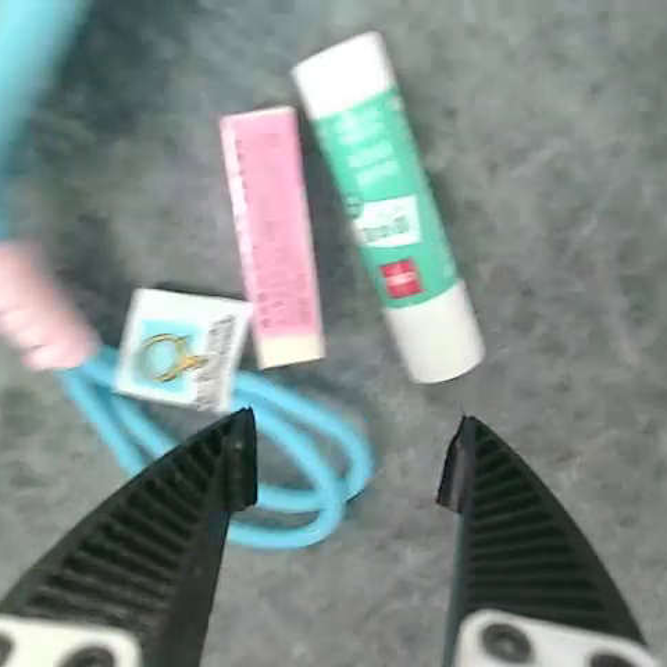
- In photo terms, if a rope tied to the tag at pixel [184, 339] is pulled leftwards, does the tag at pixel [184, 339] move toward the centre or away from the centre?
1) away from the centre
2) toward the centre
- 1) away from the centre
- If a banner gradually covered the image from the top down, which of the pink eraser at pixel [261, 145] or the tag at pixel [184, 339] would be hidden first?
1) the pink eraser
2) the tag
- 1) the pink eraser
